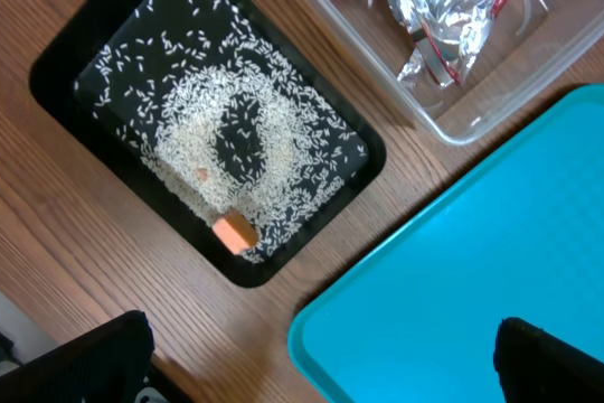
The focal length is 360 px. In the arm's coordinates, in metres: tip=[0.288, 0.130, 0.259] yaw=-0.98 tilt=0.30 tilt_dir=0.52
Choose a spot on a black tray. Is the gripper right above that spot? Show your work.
Black tray: pixel (101, 17)
Spot straight below the gripper: (317, 195)
Gap right in the picture ≈ -0.185 m
Gap up in the picture ≈ 0.154 m
Picture right, in the arm's axes = (cos(yaw), sin(yaw)) = (cos(-0.98), sin(-0.98)) = (0.557, -0.830)
Picture up, in the arm's axes = (-sin(yaw), cos(yaw)) = (0.830, 0.557)
Move = gap right × picture right + gap up × picture up = -0.185 × (0.557, -0.830) + 0.154 × (0.830, 0.557) = (0.025, 0.239) m
Goal = tip + move = (0.288, 0.130) + (0.025, 0.239) = (0.313, 0.369) m
Distance to move = √(0.025² + 0.239²) = 0.240 m
Lined up (within 0.02 m)? 0.240 ≥ 0.02, so no
